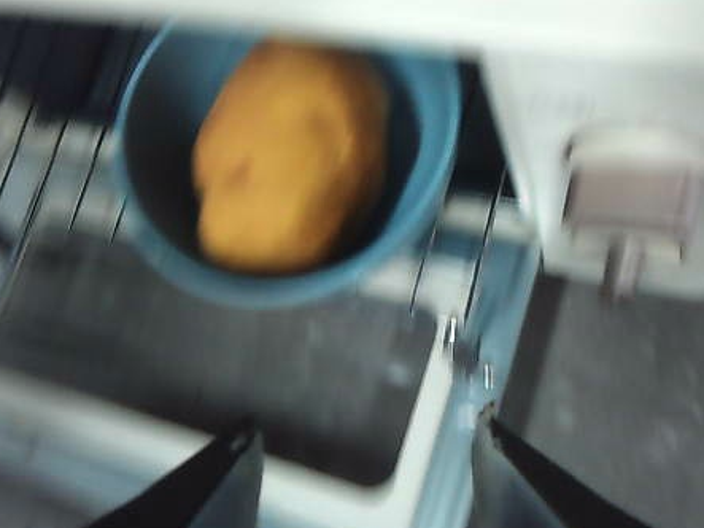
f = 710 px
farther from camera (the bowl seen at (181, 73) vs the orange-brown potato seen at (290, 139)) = bowl
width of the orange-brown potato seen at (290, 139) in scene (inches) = 2.6
